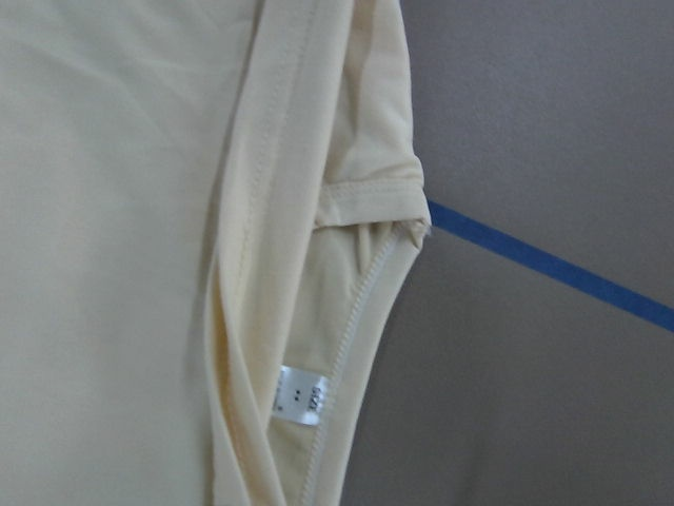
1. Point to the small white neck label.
(x=297, y=395)
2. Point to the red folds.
Not in this picture
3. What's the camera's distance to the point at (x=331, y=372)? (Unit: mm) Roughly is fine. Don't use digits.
Two hundred five millimetres
